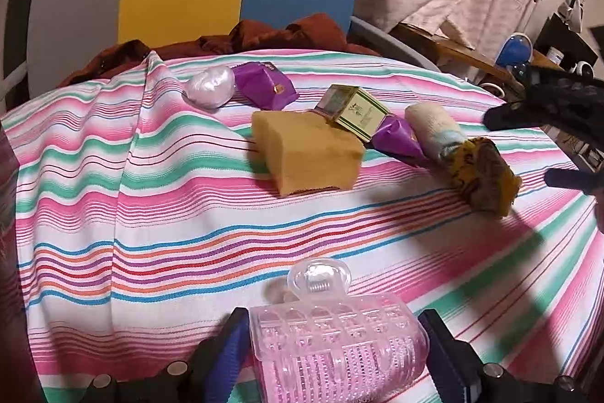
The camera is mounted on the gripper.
The span of the yellow sponge @ <308, 153> from edge to edge is 7 cm.
Given the striped cloth @ <153, 223> and the rust-brown garment @ <316, 31>, the farther one from the lens is the rust-brown garment.
